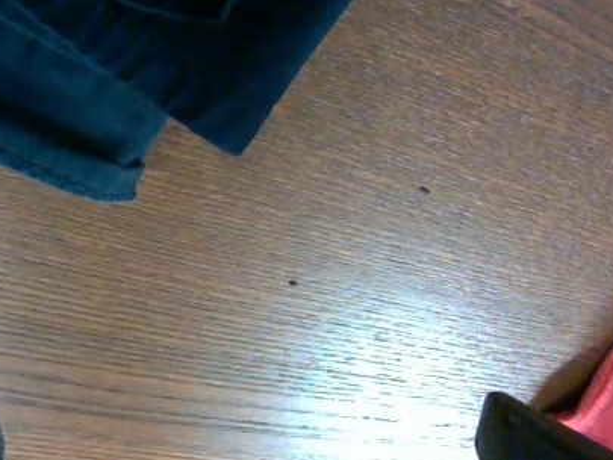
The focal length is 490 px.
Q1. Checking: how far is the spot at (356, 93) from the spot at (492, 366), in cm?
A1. About 12.7 centimeters.

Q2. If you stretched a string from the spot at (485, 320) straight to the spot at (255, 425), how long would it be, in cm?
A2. Just about 9.7 centimeters.

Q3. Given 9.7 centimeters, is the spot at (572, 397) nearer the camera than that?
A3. No.

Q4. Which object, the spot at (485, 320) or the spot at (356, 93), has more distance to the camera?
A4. The spot at (485, 320) is the more distant one.

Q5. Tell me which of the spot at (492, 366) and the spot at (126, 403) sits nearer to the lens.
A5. The spot at (126, 403) sits closer.

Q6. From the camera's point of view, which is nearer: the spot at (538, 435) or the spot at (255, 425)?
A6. the spot at (538, 435)

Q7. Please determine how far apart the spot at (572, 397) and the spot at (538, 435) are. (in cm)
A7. About 17.1 centimeters apart.

